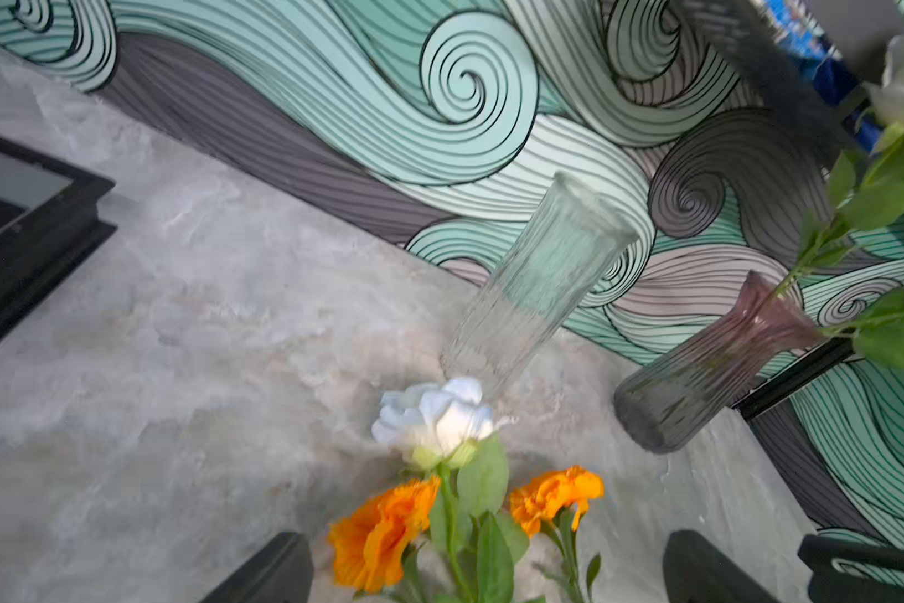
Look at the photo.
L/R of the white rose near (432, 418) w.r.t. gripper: left
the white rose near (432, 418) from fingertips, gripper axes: left: 3.7 cm, down: 7.4 cm and forward: 14.4 cm
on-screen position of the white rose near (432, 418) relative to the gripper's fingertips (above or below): above
